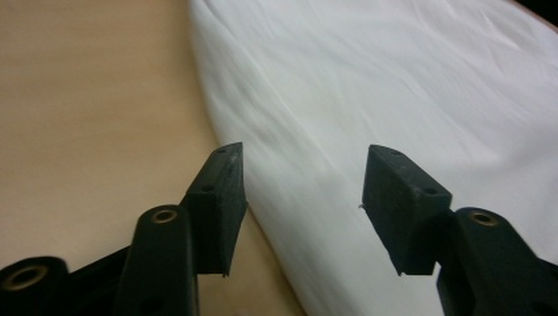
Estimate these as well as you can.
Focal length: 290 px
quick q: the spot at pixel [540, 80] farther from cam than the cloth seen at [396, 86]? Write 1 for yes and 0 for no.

1

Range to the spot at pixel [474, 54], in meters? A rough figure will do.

0.33 meters

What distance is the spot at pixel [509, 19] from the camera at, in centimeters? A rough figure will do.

40 centimeters

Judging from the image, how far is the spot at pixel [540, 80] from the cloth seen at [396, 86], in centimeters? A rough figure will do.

19 centimeters

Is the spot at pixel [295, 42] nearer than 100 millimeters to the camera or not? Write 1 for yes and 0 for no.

0

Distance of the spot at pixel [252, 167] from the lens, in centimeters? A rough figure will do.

18 centimeters

